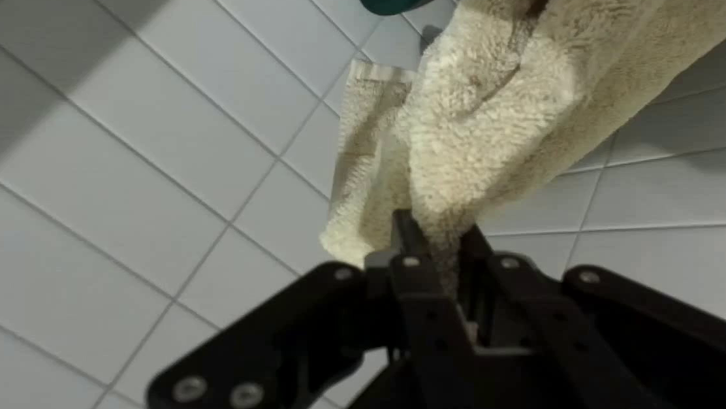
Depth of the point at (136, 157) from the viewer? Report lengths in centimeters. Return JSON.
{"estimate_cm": 36.1}

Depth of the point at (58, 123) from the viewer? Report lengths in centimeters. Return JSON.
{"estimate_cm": 33.6}

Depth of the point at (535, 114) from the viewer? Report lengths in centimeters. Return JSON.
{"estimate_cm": 13.5}

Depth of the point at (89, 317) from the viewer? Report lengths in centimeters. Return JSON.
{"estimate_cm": 33.3}

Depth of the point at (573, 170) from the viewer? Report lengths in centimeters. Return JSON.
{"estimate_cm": 49.0}

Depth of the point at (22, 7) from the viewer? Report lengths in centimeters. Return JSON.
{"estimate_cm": 32.8}

